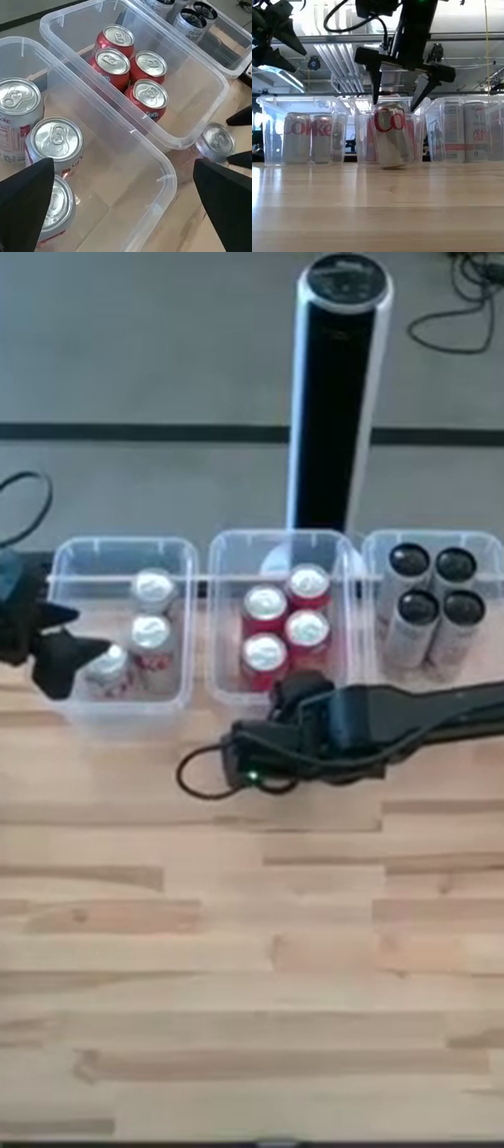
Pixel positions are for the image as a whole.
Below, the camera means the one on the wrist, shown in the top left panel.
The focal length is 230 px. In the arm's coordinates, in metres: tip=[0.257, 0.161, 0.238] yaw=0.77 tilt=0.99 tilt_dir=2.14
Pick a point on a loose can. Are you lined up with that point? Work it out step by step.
Loose can: at (215, 142)
Going straight down, the gripper lands at: (61, 243)
Error right in the image: about 0.184 m
Error up in the image: about 0.118 m
Image right, in the arm's axes = (cos(yaw), sin(yaw)) = (cos(0.77), sin(0.77)) = (0.718, 0.696)
Image up, in the arm's axes = (-sin(yaw), cos(yaw)) = (-0.696, 0.718)
Move = error right * image right + error up * image up = 0.184 * (0.718, 0.696) + 0.118 * (-0.696, 0.718) = (0.050, 0.213) m
New position = tip + move = (0.257, 0.161) + (0.050, 0.213) = (0.307, 0.374) m
Length of the move = sqrt(0.050^2 + 0.213^2) = 0.219 m
Lined up (within 0.02 m)? 0.219 >= 0.02, so no
